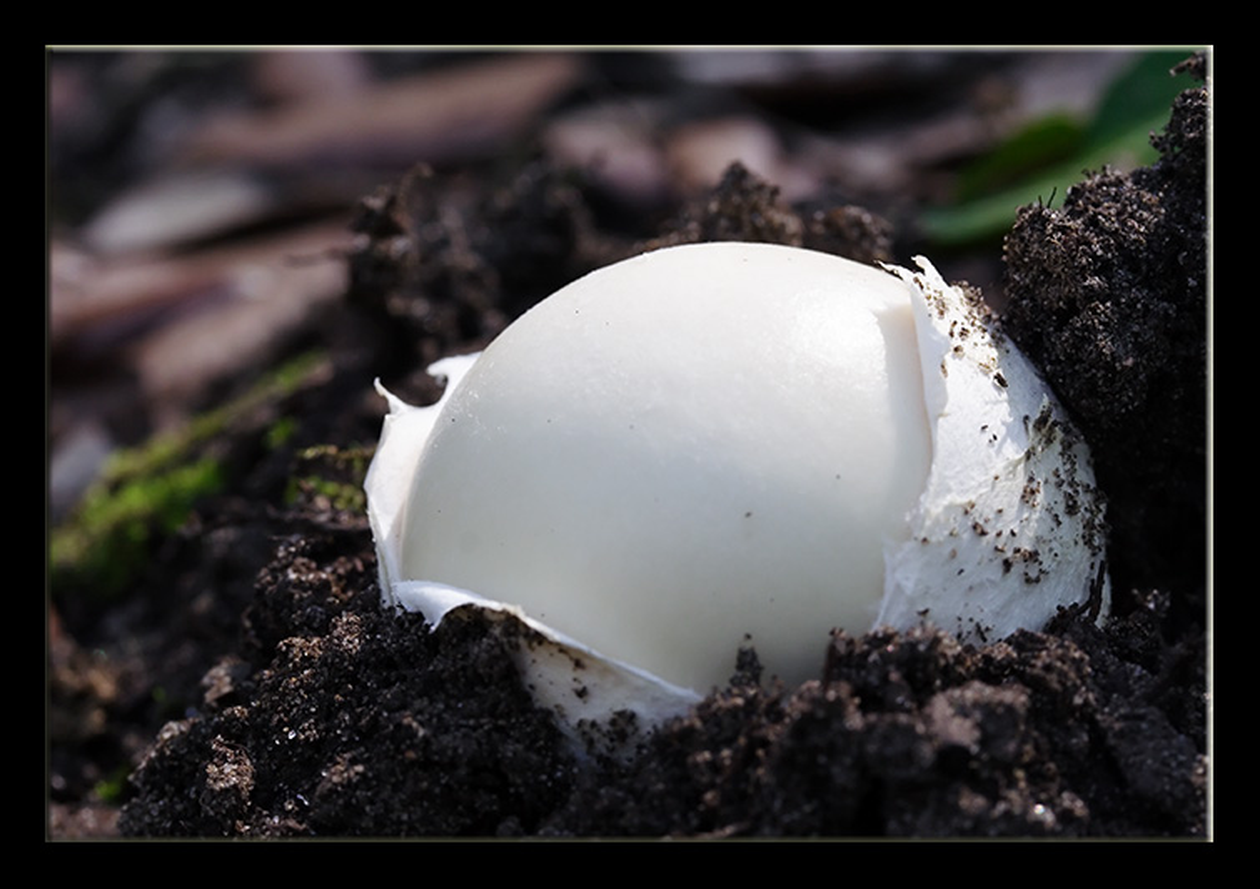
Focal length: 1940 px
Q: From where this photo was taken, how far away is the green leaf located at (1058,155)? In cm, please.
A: 21 cm
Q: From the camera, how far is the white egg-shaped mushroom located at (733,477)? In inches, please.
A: 5 in
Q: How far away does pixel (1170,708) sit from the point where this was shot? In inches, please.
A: 5 in
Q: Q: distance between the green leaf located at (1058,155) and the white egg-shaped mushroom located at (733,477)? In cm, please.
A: 10 cm
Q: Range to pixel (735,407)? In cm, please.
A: 12 cm
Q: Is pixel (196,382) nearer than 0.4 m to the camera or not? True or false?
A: True
